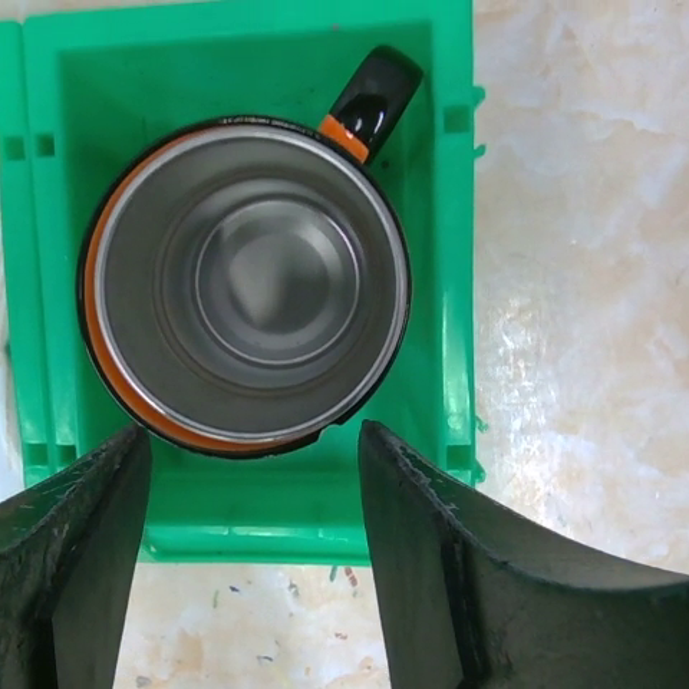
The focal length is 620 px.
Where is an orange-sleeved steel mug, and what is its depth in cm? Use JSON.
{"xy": [230, 185], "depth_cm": 16.5}
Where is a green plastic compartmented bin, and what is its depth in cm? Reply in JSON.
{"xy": [85, 82], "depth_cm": 18.2}
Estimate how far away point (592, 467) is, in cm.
24.0
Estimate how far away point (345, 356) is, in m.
0.165
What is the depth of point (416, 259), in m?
0.183
